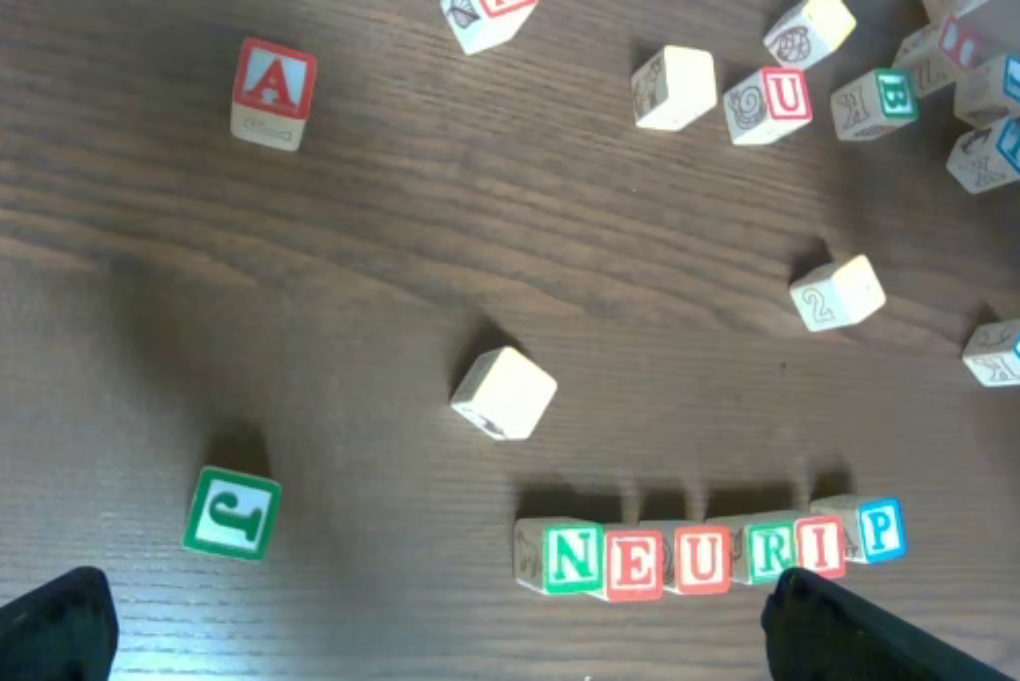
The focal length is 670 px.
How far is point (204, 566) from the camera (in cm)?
27.1
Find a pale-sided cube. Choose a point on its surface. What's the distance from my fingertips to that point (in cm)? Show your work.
Where the fingertips would meet: at (427, 608), depth ≈ 9.5 cm
Pale-sided cube: at (673, 83), depth ≈ 33.4 cm
Ahead = object depth - fingertip depth = 33.4 - 9.5 = 23.9 cm
Right of the fingertips ≈ 12.1 cm
Down from the fingertips ≈ -17.8 cm
Straight-line distance = sqrt(ahead^2 + right^2 + down^2) = sqrt(23.9^2 + 12.1^2 + (-17.8)^2) = 32.2 cm
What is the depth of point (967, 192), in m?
0.439
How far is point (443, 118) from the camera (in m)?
0.326
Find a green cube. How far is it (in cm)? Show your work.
Position in the image: (235, 503)
Edges: (223, 555), (242, 475)
Span in the image = sqrt((242 - 223)^2 + (555 - 475)^2) = 82 px
Real span ≈ 3.0 cm
Depth = focal length * real span / span in the image = 670 * 3.0 / 82 = 24.5 cm
